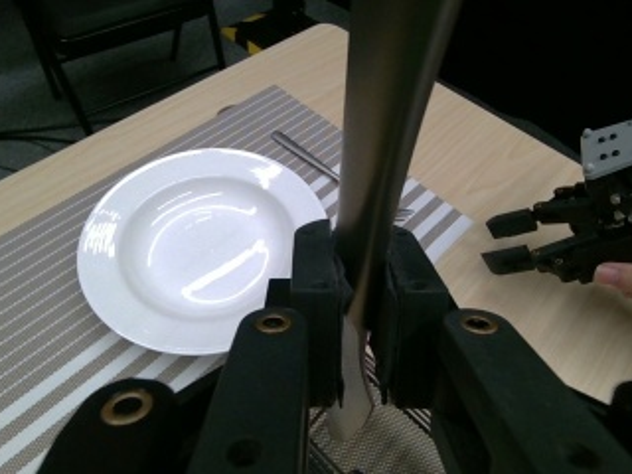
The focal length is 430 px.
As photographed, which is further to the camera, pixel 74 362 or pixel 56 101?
pixel 56 101

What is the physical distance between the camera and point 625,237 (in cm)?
30.0

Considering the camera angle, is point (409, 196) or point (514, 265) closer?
point (514, 265)

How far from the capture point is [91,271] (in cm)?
33.7

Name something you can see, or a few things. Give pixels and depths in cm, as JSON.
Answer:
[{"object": "knife", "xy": [386, 149], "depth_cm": 6.7}]

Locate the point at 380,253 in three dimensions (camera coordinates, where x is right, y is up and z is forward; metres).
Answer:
(0.013, -0.003, 0.086)

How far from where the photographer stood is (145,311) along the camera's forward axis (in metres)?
0.329

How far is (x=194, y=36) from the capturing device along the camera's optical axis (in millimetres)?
1661

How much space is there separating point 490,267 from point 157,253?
0.293 meters

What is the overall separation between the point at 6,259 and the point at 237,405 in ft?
1.359

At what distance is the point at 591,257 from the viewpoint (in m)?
0.315

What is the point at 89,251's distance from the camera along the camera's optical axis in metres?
0.347

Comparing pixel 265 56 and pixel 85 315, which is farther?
pixel 265 56

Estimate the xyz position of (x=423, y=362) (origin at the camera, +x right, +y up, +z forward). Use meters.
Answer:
(0.020, -0.024, 0.081)

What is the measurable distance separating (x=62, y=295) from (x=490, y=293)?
1.240ft

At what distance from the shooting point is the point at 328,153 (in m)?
0.481

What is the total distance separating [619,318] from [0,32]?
2102mm

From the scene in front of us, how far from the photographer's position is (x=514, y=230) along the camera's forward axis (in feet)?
1.318
